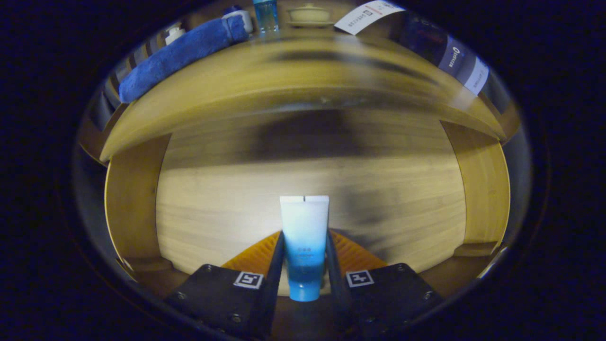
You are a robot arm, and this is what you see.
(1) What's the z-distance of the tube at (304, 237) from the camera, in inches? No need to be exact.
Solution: 5 in
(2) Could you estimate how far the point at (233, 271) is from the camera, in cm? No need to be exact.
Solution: 7 cm
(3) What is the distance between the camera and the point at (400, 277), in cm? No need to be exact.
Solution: 5 cm
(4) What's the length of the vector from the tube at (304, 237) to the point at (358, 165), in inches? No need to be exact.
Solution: 4 in
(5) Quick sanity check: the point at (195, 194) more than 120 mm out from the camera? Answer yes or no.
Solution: Yes
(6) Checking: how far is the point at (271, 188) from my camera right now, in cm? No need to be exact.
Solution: 17 cm
